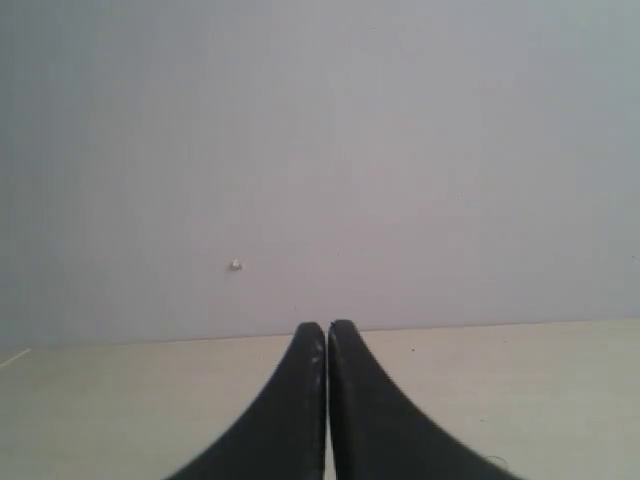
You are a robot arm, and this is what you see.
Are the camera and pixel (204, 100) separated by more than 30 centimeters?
Yes

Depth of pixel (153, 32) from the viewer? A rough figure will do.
71 centimeters

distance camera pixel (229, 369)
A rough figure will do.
70 centimeters

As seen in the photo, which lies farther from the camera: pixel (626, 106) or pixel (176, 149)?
Pixel (176, 149)

